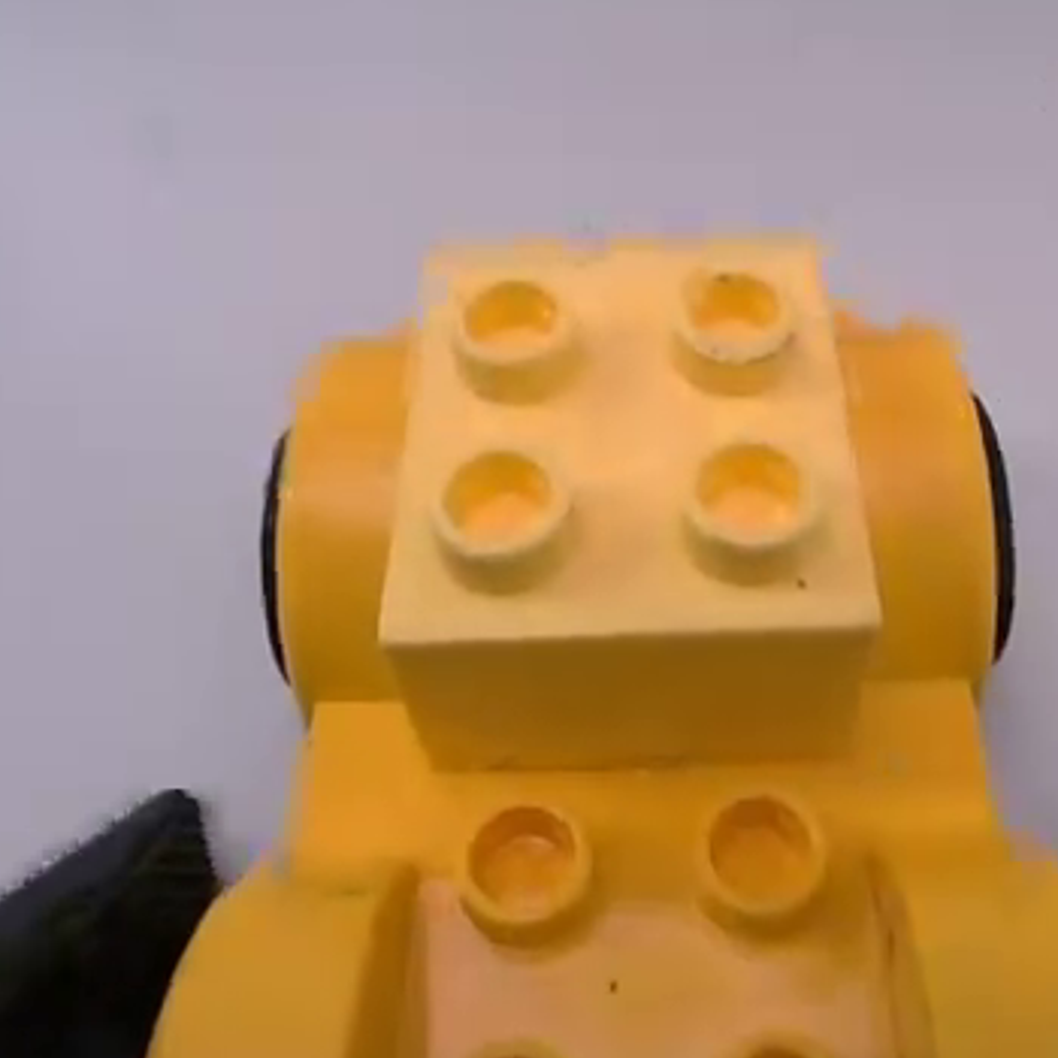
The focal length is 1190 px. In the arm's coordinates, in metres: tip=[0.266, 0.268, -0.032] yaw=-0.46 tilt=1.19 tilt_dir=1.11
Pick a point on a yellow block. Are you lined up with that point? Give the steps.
Yellow block: at (630, 575)
Spot straight below the gripper: (671, 850)
Gap right in the image ≈ -0.002 m
Gap up in the image ≈ 0.004 m
Image right, in the arm's axes = (cos(yaw), sin(yaw)) = (cos(-0.46), sin(-0.46)) = (0.896, -0.444)
Image up, in the arm's axes = (-sin(yaw), cos(yaw)) = (0.444, 0.896)
Move = gap right × image right + gap up × image up = -0.002 × (0.896, -0.444) + 0.004 × (0.444, 0.896) = (0.000, 0.004) m
New position = tip + move = (0.266, 0.268) + (0.000, 0.004) = (0.266, 0.272) m
Distance to move = √(0.000² + 0.004²) = 0.004 m
Lined up (within 0.02 m)? 0.004 < 0.02, so yes
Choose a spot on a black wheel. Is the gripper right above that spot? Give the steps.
Black wheel: at (1005, 612)
Spot straight below the gripper: (671, 850)
Gap right in the image ≈ 0.026 m
Gap up in the image ≈ 0.014 m
Image right, in the arm's axes = (cos(yaw), sin(yaw)) = (cos(-0.46), sin(-0.46)) = (0.896, -0.444)
Image up, in the arm's axes = (-sin(yaw), cos(yaw)) = (0.444, 0.896)
Move = gap right × image right + gap up × image up = 0.026 × (0.896, -0.444) + 0.014 × (0.444, 0.896) = (0.030, 0.001) m
New position = tip + move = (0.266, 0.268) + (0.030, 0.001) = (0.296, 0.269) m
Distance to move = √(0.030² + 0.001²) = 0.030 m
Lined up (within 0.02 m)? 0.030 ≥ 0.02, so no
